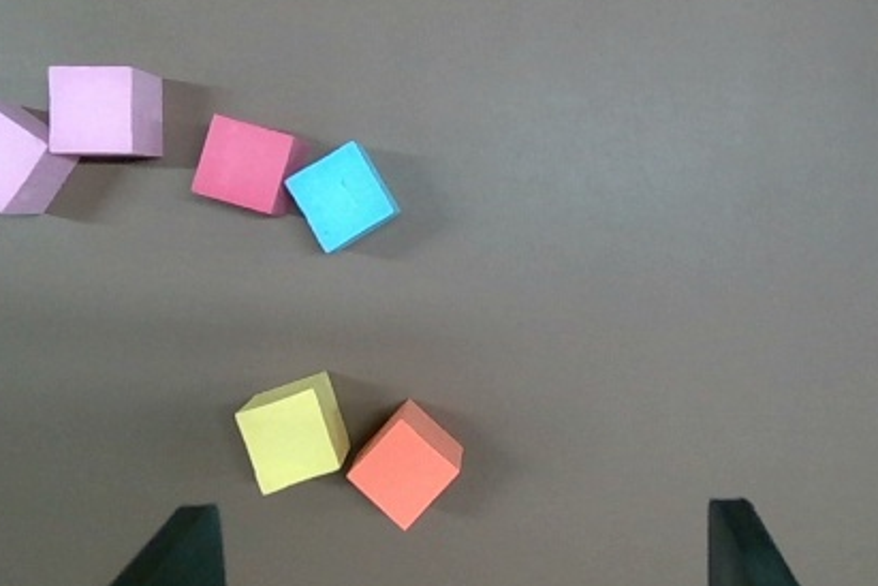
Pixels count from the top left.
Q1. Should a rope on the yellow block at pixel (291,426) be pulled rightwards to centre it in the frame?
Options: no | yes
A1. yes

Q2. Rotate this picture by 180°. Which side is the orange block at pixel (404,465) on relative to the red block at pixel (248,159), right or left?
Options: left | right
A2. left

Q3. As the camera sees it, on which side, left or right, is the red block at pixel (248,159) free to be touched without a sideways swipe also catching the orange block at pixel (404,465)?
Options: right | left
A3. left

